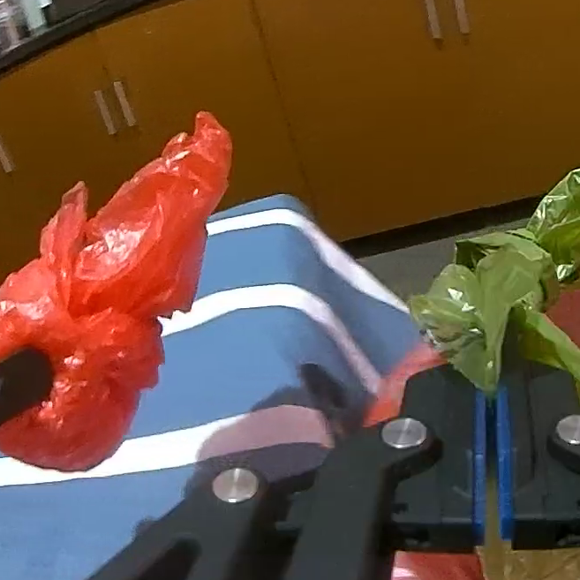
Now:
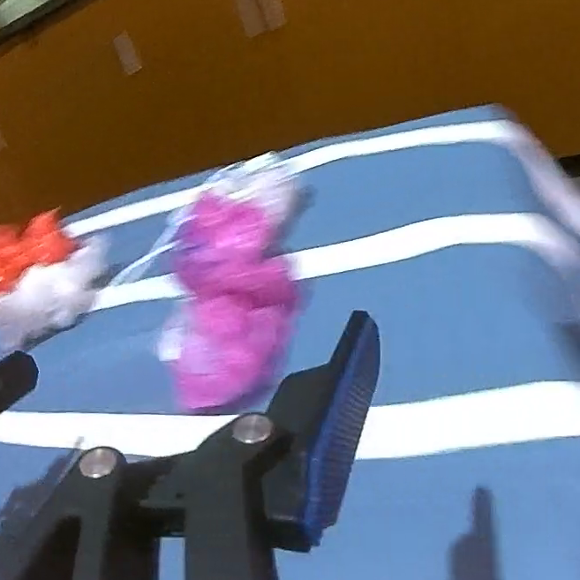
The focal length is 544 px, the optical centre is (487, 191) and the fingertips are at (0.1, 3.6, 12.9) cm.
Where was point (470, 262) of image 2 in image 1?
[245, 323]
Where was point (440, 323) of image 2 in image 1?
[218, 369]
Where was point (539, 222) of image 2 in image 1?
[306, 288]
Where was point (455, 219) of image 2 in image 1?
[240, 290]
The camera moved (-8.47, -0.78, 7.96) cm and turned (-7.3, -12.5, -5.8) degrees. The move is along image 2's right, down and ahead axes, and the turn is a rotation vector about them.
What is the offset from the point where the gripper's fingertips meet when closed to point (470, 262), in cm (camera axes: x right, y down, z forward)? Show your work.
In image 1: (245, 323)
Lens distortion: too large to triangulate
Depth by eye ≈ 30.0 cm
Right of the camera = (x − centre x) × depth ÷ focal length = (470 − 487) × 30.0 ÷ 544 = -0.9 cm
Down from the camera = (y − centre y) × depth ÷ focal length = (262 − 191) × 30.0 ÷ 544 = 3.9 cm
From the fingertips = (right, down, depth) − fingertips = (-0.9, 3.9, 30.0) − (0.1, 3.6, 12.9) = (-1.0, 0.3, 17.1) cm
Would the fingertips close on that exact spot? no
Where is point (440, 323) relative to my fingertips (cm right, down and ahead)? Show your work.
In image 1: (218, 369)
Lens distortion: too large to triangulate
Depth by eye ≈ 26.5 cm
Right of the camera ≈ -2.4 cm
Down from the camera ≈ 6.6 cm
From the fingertips = (right, down, depth) − fingertips = (-2.4, 6.6, 26.5) − (0.1, 3.6, 12.9) = (-2.5, 3.0, 13.6) cm
Would the fingertips close on that exact spot? no
